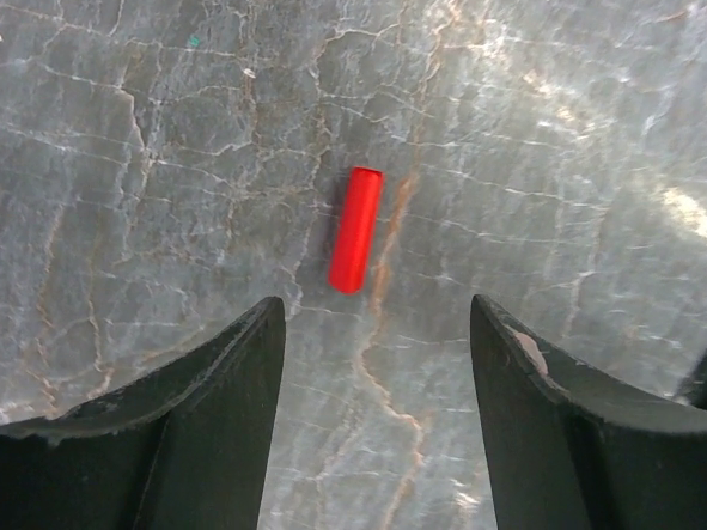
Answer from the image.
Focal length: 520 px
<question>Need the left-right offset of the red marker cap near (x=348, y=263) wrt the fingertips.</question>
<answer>Left 1.0 centimetres.</answer>
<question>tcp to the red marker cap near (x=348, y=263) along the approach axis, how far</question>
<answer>2.6 centimetres.</answer>
